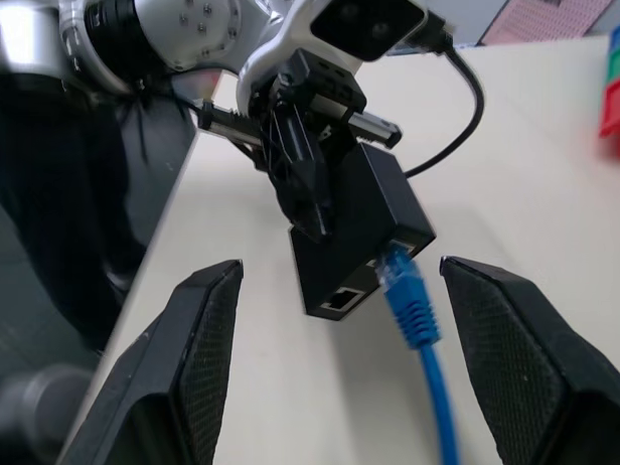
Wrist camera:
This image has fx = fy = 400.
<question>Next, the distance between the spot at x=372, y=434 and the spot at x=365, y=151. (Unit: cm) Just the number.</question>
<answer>14.1</answer>
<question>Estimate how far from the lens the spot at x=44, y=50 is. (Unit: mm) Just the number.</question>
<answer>251</answer>
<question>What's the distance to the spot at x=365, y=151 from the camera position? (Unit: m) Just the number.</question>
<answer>0.149</answer>
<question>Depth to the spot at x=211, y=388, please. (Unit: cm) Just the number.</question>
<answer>7.2</answer>
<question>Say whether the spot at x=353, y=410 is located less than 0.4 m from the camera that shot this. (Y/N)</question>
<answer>Y</answer>
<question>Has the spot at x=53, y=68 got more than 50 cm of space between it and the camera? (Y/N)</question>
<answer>N</answer>
